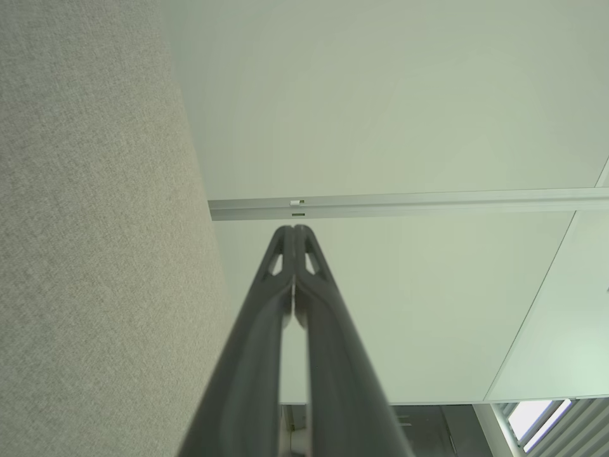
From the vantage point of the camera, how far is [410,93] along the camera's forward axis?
2.162ft

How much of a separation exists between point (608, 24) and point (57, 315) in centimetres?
95.4

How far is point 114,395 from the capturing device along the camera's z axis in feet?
0.708

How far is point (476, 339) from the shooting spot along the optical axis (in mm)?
1136

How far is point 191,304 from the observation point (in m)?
0.357

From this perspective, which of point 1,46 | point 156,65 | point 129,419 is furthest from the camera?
point 156,65

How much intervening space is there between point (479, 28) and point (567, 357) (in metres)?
1.180

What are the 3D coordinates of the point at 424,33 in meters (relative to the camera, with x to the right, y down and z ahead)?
(0.234, -0.380, 0.594)

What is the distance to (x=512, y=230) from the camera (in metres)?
0.864

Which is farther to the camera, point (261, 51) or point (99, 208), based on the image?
point (261, 51)

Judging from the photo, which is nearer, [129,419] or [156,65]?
[129,419]

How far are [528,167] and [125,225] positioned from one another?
870 millimetres

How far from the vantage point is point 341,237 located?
0.889 meters

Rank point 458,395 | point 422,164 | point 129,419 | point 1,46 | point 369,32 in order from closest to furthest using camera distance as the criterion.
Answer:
point 1,46 → point 129,419 → point 369,32 → point 422,164 → point 458,395

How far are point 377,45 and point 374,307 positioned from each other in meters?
0.771

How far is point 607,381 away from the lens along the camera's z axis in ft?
3.981

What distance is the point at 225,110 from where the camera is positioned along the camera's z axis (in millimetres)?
676

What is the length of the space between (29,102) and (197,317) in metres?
0.290

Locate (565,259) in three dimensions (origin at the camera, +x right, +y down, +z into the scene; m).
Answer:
(0.746, 0.089, 0.909)

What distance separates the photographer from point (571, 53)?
613 millimetres

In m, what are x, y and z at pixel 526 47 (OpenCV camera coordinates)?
(0.440, -0.359, 0.607)

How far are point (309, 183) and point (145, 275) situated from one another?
1.870 feet

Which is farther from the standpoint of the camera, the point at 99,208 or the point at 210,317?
the point at 210,317
